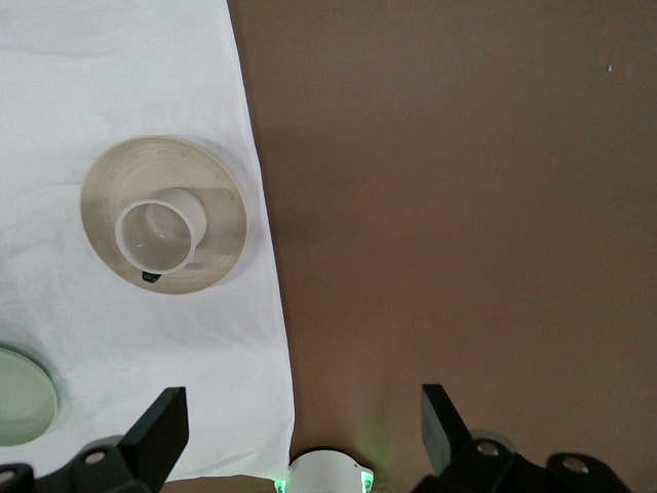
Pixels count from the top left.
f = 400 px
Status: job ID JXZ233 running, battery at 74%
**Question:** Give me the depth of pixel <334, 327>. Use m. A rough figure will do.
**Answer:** Around 0.64 m.

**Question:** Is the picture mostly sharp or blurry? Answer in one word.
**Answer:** Sharp

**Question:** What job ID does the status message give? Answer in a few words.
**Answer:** JXZ233

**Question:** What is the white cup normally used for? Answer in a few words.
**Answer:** Holding drinks

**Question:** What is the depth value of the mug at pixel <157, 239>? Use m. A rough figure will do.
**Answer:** Around 0.57 m.

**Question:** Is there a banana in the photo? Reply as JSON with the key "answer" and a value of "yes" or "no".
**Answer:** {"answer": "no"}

